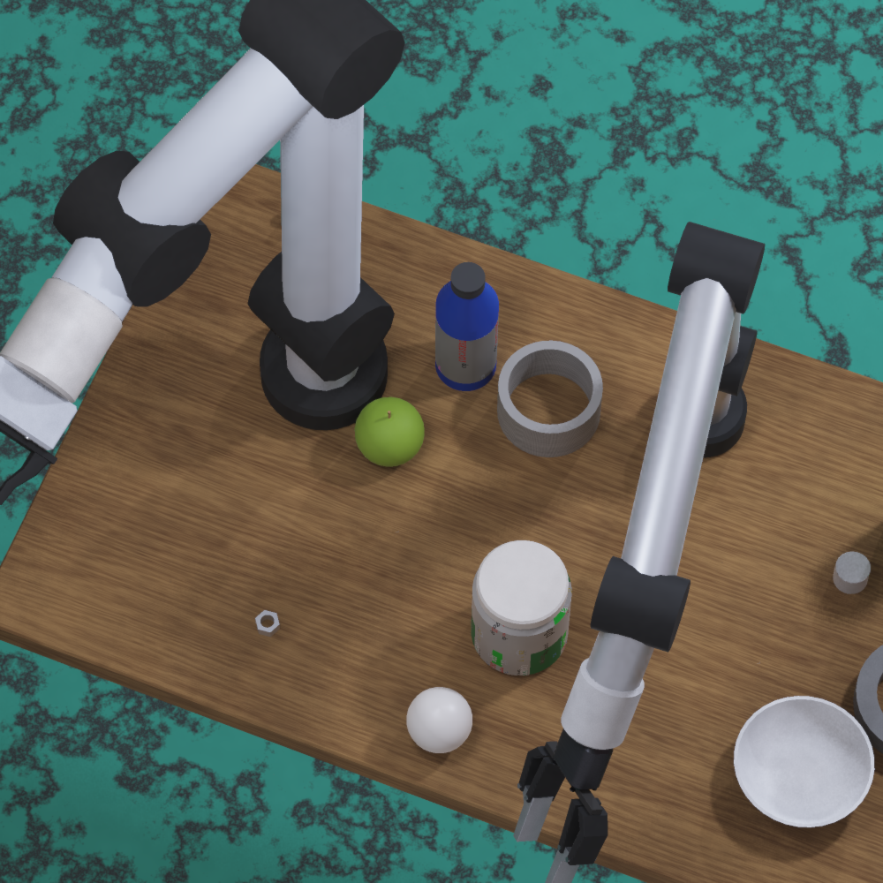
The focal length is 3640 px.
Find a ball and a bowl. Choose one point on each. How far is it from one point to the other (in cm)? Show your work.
Ball: pixel (439, 720), depth ≈ 310.0 cm
Bowl: pixel (803, 761), depth ≈ 314.0 cm
Gap in the image plane ≈ 31.7 cm
Depth gap = 314.0 - 310.0 = 4.0 cm
Straight-line distance = √(gap in the image plane² + depth gap²) = √(31.7² + 4.0²) = 32.0 cm
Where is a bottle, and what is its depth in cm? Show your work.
Position in the image: (466, 329)
Edges: (435, 326), (497, 326)
Apparent size = 497 - 435 = 62 px
True size ≈ 5.5 cm
Depth = focal length · true size / apparent size = 3640 · 5.5 / 62 = 322.9 cm
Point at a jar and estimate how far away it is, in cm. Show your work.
Position in the image: (520, 607)
Edges: (471, 604), (570, 611)
Apparent size = √((570 - 471)² + (611 - 604)²) = 99 px
True size ≈ 8.4 cm
Depth = focal length · true size / apparent size = 3640 · 8.4 / 99 = 308.8 cm
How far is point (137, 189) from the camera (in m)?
2.917
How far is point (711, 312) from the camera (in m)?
2.921
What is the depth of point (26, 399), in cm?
292.3
